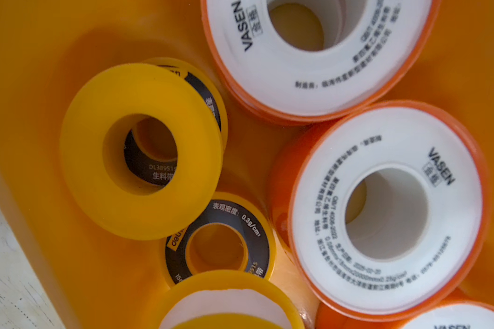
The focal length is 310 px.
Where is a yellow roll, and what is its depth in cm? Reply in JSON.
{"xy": [131, 93], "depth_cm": 10.4}
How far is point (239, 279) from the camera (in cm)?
9.9
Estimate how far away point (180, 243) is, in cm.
14.1
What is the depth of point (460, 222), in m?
0.104
